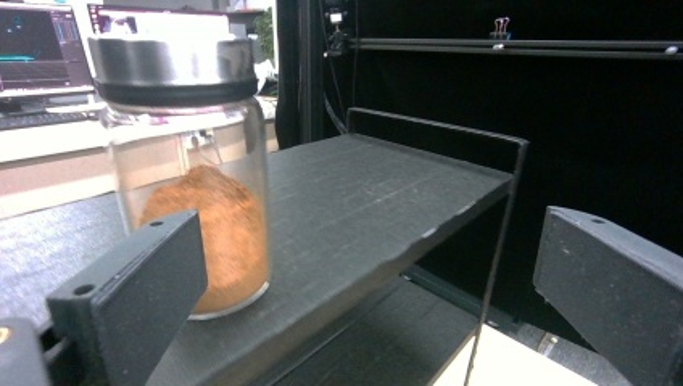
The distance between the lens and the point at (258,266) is 17.3 cm.
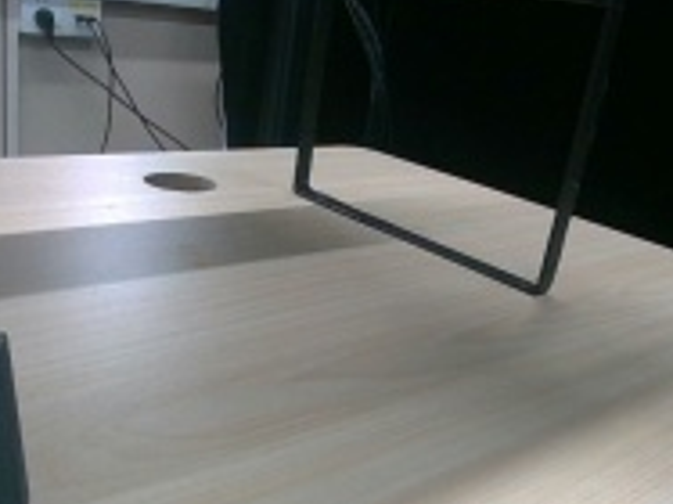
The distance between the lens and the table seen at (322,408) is 31.8 cm.
